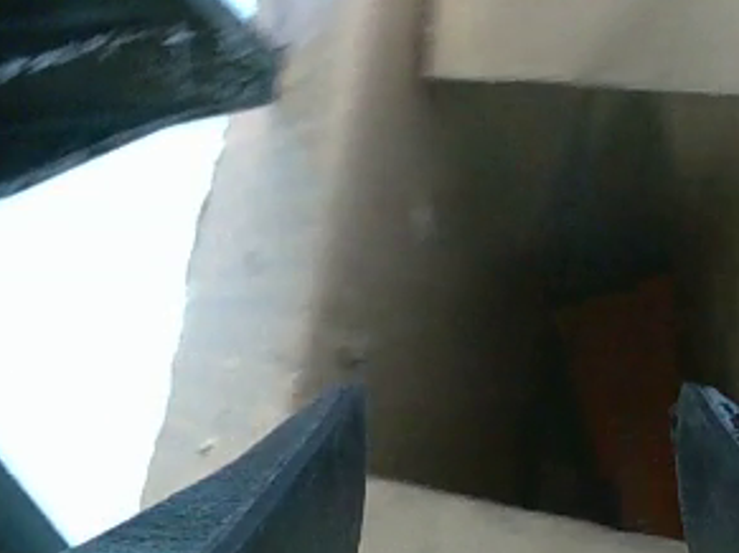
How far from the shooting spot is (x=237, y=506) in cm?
10.2

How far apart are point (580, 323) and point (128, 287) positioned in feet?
0.616

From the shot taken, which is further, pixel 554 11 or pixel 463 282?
pixel 463 282

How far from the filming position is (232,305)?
7.81 inches

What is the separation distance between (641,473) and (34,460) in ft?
0.795

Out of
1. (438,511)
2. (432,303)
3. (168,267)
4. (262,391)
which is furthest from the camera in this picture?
(168,267)

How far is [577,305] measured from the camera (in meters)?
0.313

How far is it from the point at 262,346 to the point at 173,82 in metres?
0.054

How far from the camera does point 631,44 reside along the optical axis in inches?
7.09

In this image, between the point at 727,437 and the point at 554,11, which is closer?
the point at 727,437

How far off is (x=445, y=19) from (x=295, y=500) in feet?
0.397

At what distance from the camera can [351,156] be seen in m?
0.192

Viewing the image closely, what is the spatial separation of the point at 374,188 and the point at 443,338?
0.050 meters

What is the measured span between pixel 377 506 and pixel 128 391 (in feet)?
0.846

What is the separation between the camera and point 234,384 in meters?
0.191

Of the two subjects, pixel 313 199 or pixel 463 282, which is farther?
pixel 463 282

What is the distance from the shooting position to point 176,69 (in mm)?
199

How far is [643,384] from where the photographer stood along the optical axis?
0.996 feet

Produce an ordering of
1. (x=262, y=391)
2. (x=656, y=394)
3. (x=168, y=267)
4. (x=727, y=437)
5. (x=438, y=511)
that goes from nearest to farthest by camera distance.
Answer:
(x=727, y=437)
(x=438, y=511)
(x=262, y=391)
(x=656, y=394)
(x=168, y=267)

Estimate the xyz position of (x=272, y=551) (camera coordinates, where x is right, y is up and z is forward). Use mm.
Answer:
(-9, -26, 98)

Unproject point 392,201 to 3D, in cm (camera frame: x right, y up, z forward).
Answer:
(0.5, 1.5, 20.4)

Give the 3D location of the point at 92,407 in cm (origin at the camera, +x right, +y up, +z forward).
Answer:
(-10.6, -5.1, 40.9)

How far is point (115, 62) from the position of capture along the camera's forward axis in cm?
18.9
